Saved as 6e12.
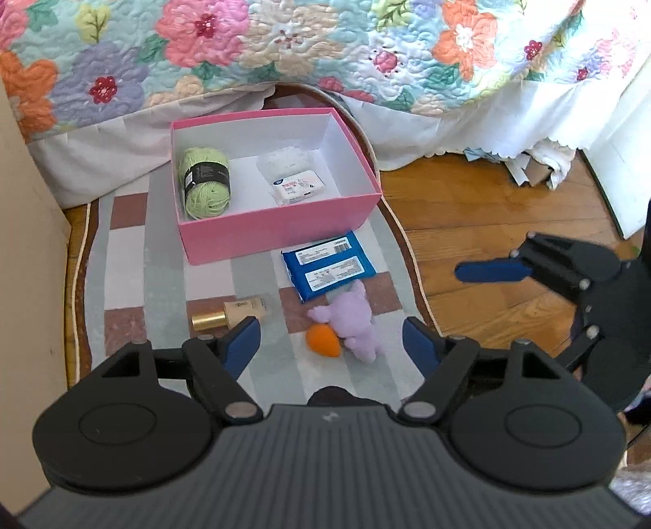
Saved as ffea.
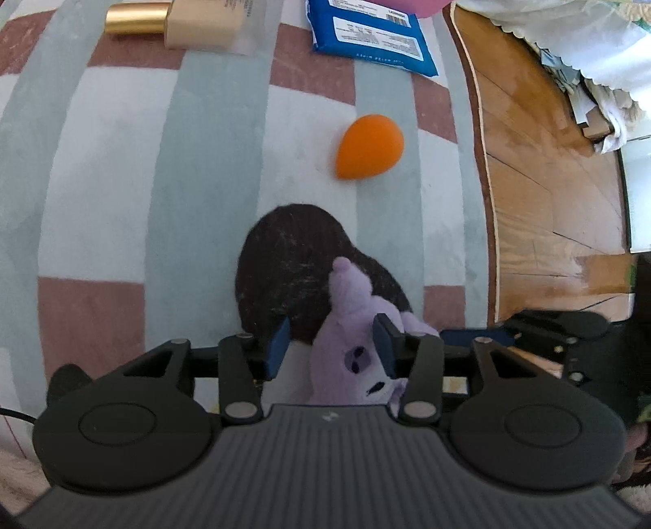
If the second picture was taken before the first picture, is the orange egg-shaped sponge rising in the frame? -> No
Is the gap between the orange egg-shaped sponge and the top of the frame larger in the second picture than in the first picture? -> No
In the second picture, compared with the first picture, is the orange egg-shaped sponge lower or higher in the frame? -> Higher
